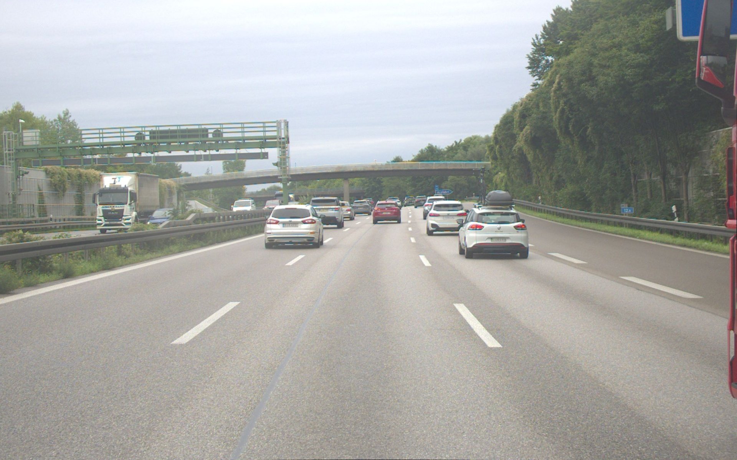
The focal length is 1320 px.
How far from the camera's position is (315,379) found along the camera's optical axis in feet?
37.5

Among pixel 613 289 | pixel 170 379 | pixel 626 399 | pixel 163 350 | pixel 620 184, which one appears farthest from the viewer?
pixel 620 184

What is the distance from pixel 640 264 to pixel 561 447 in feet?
78.6

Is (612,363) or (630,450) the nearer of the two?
(630,450)

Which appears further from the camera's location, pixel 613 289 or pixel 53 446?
pixel 613 289

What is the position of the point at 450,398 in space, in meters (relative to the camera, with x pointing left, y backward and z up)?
(-0.67, -10.39, -1.36)

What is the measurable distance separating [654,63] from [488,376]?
4537 cm

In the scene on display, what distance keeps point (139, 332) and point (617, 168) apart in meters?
61.2

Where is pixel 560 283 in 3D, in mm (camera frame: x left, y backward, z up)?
(-3630, -24563, -1081)

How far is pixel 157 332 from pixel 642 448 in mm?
8221

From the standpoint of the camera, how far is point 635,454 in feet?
26.5

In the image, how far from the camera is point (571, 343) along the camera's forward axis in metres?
14.5

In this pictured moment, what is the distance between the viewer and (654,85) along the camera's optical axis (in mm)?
55166

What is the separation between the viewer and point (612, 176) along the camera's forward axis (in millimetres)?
71717

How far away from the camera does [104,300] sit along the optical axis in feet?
65.8

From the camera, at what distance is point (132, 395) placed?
34.2 ft

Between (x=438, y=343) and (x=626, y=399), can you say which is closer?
(x=626, y=399)

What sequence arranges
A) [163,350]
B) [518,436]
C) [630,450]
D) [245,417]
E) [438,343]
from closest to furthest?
1. [630,450]
2. [518,436]
3. [245,417]
4. [163,350]
5. [438,343]

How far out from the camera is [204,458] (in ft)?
25.9

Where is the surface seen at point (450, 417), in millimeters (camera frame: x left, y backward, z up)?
(-601, -9389, -1366)

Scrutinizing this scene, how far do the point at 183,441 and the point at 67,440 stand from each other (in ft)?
2.44

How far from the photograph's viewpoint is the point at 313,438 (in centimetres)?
852

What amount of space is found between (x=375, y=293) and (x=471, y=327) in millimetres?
5866
